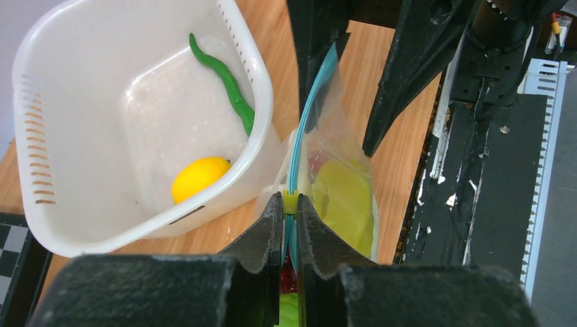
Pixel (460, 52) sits 14.9 in from the camera.
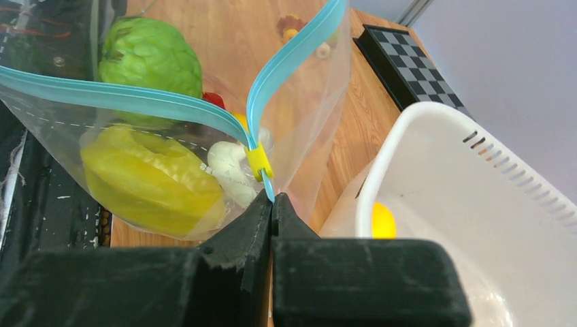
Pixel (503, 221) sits 14.4 in from the camera.
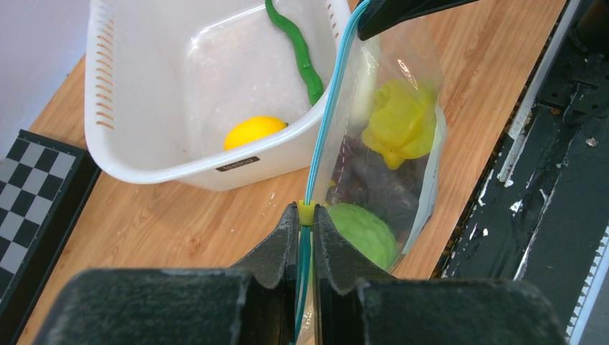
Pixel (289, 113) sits 17.0 in from the camera.
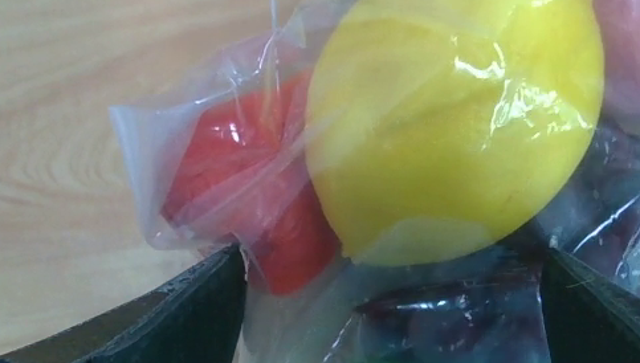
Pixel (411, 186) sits 4.8 in from the camera.
